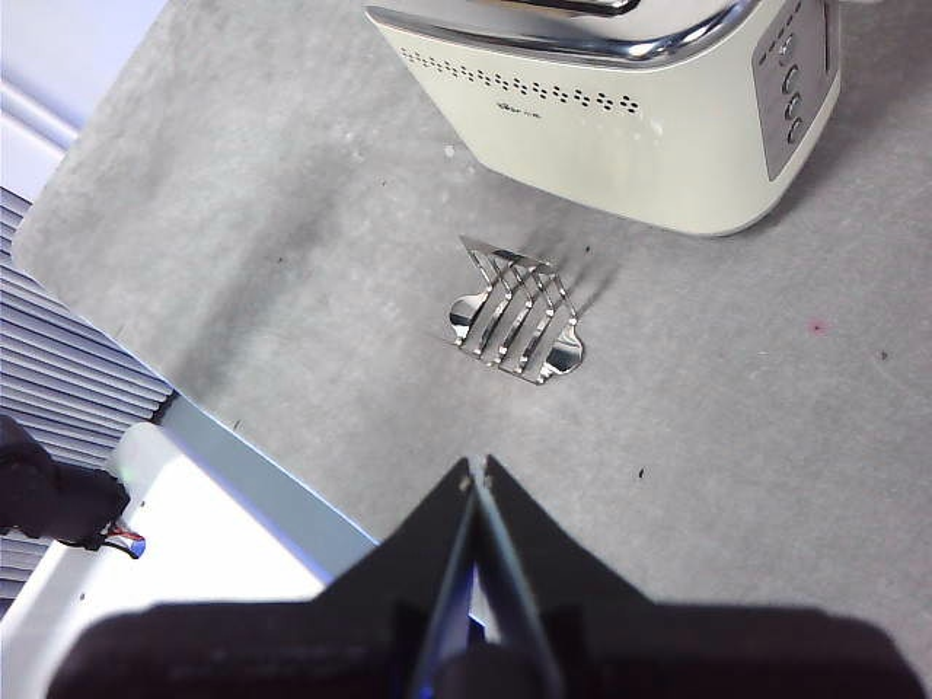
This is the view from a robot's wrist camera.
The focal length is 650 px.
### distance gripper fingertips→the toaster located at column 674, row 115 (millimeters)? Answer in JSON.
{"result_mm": 255}

